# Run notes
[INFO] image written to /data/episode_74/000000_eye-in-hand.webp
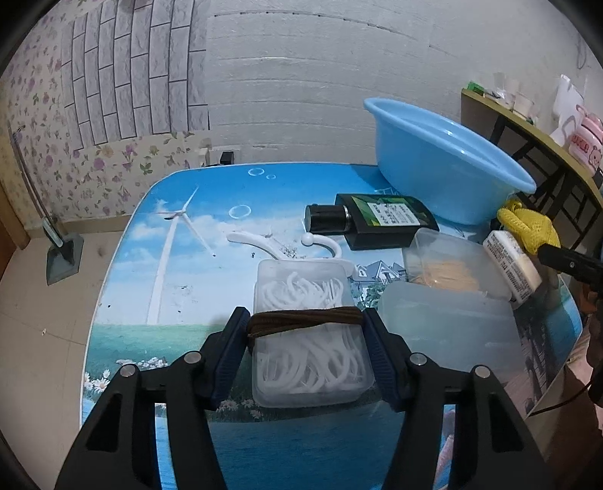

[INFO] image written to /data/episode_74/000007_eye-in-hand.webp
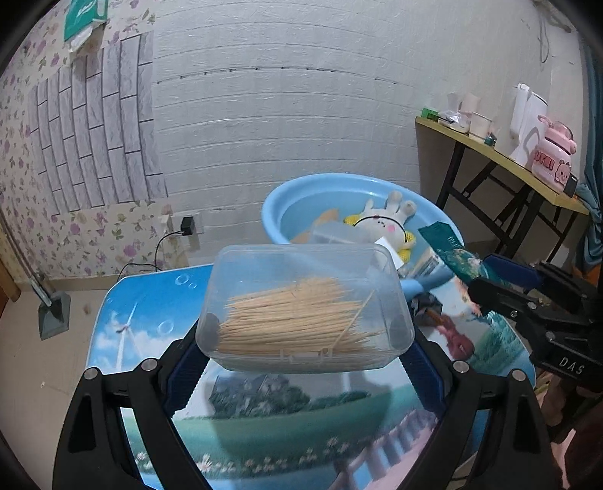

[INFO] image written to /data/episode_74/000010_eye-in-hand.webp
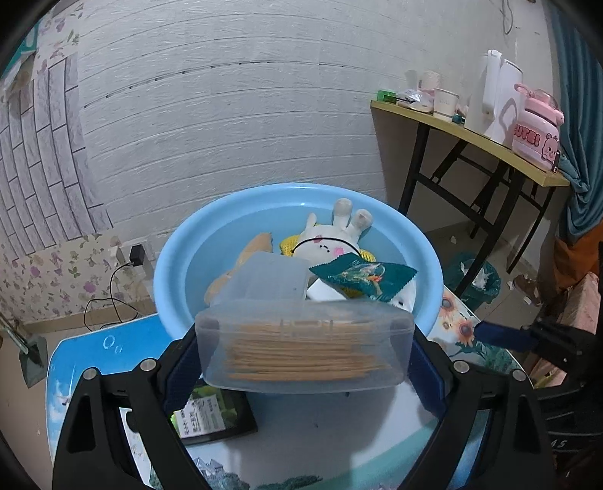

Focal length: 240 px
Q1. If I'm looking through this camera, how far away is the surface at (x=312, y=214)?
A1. About 29.6 centimeters.

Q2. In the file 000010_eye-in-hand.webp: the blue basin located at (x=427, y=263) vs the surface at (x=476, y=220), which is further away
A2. The surface at (x=476, y=220).

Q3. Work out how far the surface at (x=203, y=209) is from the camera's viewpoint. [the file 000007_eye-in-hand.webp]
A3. About 78.0 centimeters.

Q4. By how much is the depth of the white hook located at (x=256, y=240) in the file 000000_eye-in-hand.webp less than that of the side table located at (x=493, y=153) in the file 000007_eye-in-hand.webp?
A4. 22.8 centimeters.

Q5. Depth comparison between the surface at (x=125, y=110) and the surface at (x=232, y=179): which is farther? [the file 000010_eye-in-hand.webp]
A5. The surface at (x=232, y=179).

